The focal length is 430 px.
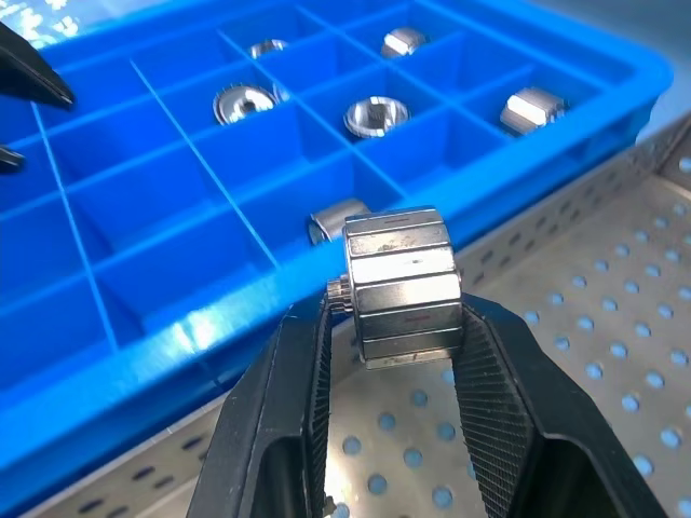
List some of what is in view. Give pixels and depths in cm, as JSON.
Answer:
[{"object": "blue tray", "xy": [163, 313], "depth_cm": 18.4}]

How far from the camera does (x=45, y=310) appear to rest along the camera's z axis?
156 millimetres

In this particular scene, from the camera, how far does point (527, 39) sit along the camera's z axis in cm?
22.4

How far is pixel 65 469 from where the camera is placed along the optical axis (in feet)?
0.38

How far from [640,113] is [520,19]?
8.0cm

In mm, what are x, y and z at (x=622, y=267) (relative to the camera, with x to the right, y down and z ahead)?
(133, 4, 200)

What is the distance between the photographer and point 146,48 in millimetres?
261

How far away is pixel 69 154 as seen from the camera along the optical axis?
225 millimetres

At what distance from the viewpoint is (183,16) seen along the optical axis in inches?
10.36

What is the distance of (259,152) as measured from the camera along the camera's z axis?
231 millimetres

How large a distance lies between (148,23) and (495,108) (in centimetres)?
20.8

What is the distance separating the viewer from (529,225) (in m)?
0.18

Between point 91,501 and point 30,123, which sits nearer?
point 91,501

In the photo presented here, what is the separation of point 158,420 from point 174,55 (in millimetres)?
236

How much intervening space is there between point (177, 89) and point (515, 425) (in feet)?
0.79

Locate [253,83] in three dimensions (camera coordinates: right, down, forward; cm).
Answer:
(-5.2, -10.5, 25.5)

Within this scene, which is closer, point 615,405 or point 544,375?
point 544,375

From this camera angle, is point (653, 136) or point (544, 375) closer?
point (544, 375)
